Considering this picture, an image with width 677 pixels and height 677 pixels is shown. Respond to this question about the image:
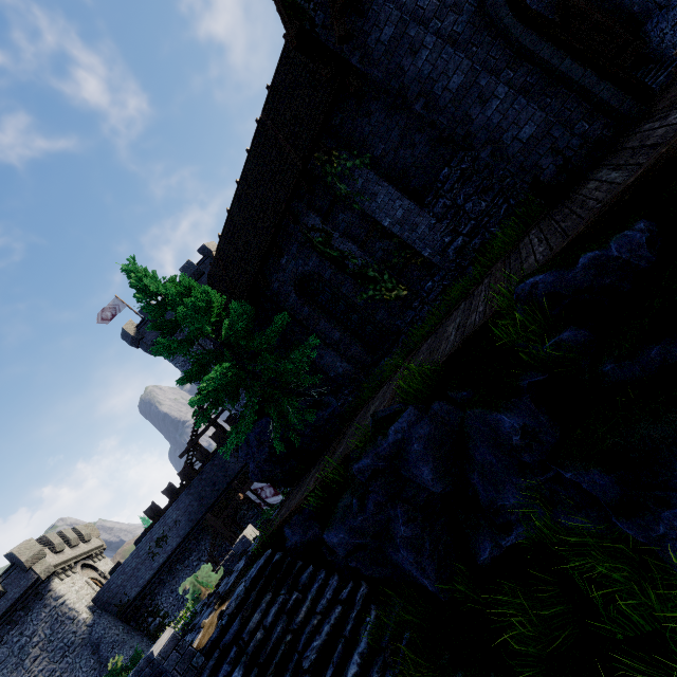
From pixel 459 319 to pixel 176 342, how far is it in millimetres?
8917

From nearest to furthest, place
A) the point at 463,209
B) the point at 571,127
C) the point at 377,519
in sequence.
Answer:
the point at 377,519 → the point at 571,127 → the point at 463,209

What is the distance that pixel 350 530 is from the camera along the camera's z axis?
17.4 feet

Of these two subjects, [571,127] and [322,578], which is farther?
[322,578]

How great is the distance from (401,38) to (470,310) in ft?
16.0

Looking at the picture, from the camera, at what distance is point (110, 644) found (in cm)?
2494

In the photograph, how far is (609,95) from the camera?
499 cm

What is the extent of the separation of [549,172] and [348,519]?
668 centimetres

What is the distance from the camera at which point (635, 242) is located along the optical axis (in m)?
2.79

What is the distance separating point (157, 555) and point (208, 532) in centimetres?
422

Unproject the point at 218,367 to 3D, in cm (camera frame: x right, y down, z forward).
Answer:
(-356, 86, 1003)

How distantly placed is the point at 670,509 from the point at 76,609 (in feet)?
123

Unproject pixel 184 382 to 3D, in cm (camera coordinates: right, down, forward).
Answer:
(-511, 146, 1123)

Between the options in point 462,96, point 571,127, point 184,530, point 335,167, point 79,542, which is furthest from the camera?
point 79,542

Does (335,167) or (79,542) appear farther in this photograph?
(79,542)

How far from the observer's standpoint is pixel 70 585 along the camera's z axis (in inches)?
1056

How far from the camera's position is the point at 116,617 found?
88.2 ft

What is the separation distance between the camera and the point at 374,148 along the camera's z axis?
9555 millimetres

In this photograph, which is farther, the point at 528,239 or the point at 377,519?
the point at 528,239

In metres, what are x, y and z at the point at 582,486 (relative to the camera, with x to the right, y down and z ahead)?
(2.17, 1.31, 3.01)

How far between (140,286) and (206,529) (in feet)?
85.4

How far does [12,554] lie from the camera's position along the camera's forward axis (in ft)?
82.6

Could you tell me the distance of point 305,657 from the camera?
5.35 meters
